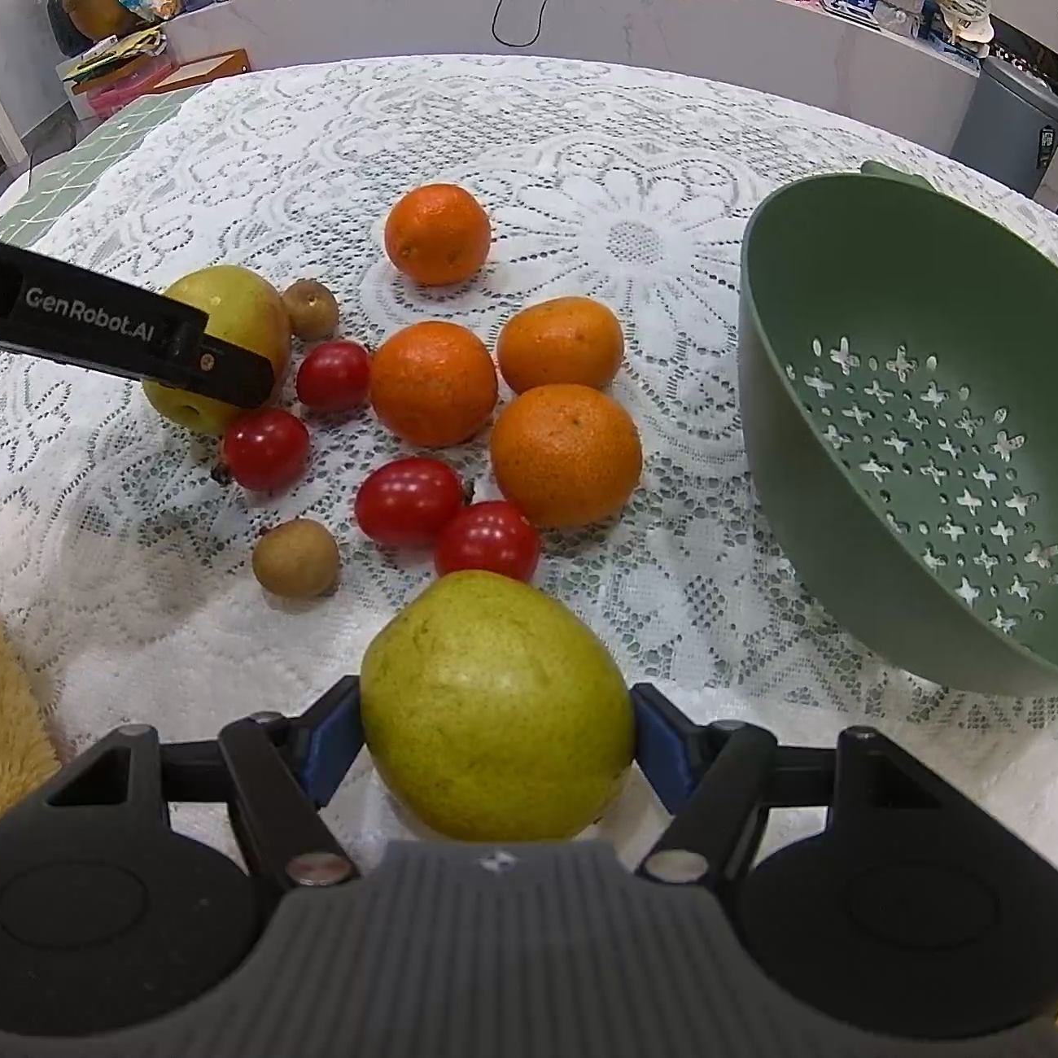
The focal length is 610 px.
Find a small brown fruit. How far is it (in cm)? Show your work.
Position in the image: (294, 560)
Edges: (283, 523), (308, 597)
Size in the image = sqrt((308 - 283)^2 + (597 - 523)^2) = 78 px
Physical size: about 2.5 cm
Distance = focal length * physical size / size in the image = 610 * 2.5 / 78 = 19.6 cm
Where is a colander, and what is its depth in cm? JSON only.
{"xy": [954, 427], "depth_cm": 21.6}
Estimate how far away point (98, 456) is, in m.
0.236
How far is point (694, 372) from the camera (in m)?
0.234
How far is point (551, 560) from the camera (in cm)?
20.2
